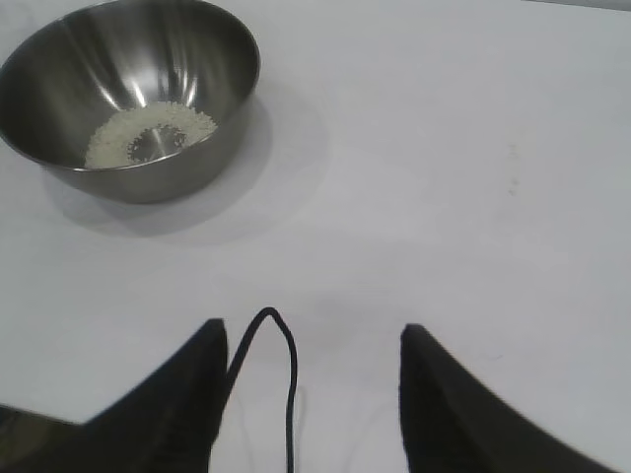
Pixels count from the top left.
Ranking the surface at <176, 198> and the surface at <278, 66> by depth, the farther comes out as the surface at <278, 66>.
The distance separating the surface at <316, 283> and the surface at <176, 198> is roughly 13.6 cm.
For the surface at <206, 224> versus the surface at <486, 369>, closer to the camera is the surface at <486, 369>.
The surface at <316, 283> lies at roughly 34.9 cm from the camera.
Looking through the camera, the surface at <200, 316> is about 34.0 cm away.
The surface at <57, 162> sits 38.3 cm from the camera.
The surface at <206, 224> and the surface at <278, 66> sit about 18.9 cm from each other.
